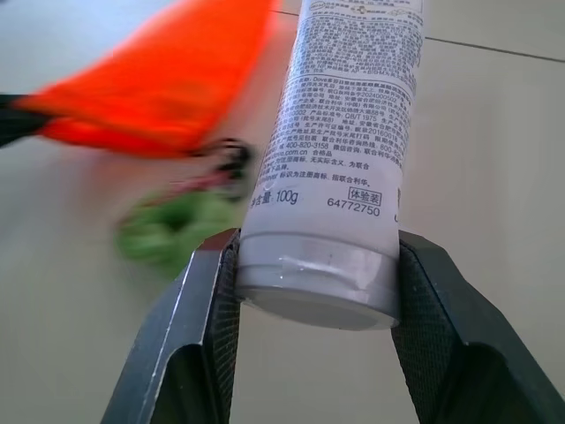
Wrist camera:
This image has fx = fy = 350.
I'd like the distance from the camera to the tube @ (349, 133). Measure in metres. 0.087 metres from the camera.
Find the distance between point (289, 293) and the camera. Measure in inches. The depth is 2.8 inches.
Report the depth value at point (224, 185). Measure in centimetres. I'd say 19.5 centimetres.
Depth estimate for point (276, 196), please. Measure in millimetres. 82 millimetres from the camera.
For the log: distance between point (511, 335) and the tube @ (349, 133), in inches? It comes to 2.1 inches.
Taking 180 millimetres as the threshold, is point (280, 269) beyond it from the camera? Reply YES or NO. NO
